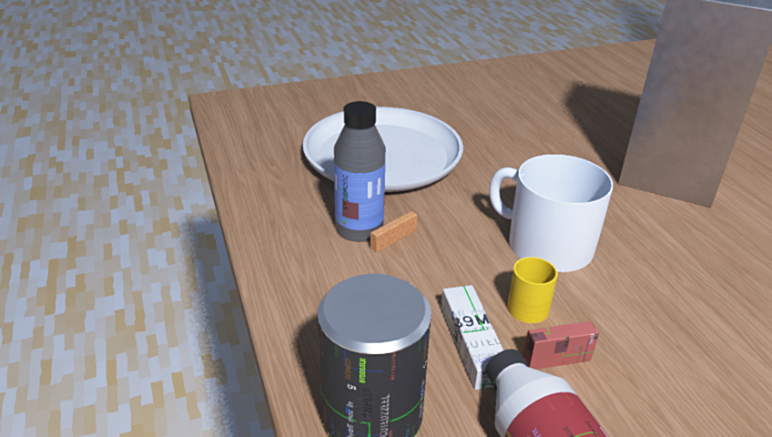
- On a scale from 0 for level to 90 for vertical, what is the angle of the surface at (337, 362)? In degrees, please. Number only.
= 90
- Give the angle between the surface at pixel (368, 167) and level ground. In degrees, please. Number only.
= 90
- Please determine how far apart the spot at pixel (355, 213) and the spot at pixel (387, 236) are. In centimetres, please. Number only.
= 3.8
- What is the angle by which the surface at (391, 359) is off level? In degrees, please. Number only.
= 90
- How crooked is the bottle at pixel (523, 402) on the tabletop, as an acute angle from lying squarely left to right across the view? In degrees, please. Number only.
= 69
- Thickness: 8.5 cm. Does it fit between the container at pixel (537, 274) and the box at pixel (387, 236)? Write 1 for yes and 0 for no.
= 1
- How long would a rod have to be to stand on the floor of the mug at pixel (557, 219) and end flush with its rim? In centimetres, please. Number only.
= 7.1
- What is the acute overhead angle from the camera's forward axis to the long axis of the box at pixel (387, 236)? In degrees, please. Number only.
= 46
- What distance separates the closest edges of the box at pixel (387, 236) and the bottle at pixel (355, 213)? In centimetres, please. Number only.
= 0.9
